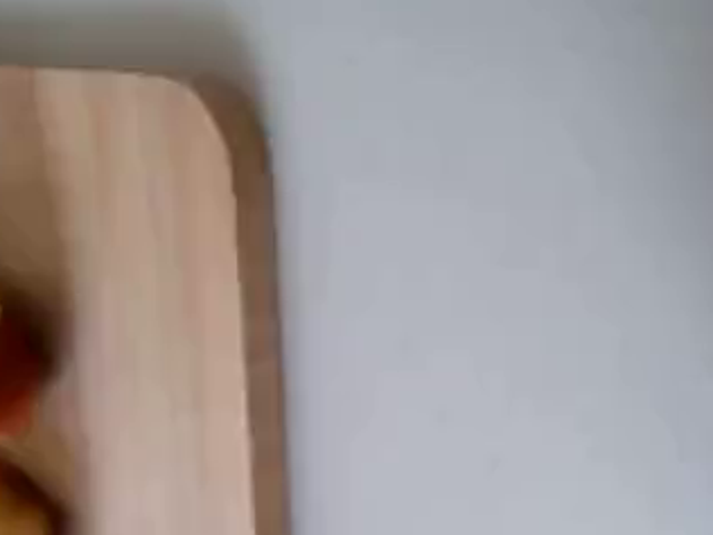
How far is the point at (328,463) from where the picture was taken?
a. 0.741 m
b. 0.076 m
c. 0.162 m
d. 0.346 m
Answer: c.
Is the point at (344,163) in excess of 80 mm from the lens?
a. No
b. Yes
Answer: b.
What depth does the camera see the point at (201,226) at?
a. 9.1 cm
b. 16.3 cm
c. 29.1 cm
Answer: b.
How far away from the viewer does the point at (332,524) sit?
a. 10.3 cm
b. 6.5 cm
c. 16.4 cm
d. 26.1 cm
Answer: c.
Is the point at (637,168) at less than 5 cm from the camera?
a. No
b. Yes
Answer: a.
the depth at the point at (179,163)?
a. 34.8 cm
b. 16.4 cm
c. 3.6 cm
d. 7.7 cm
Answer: b.
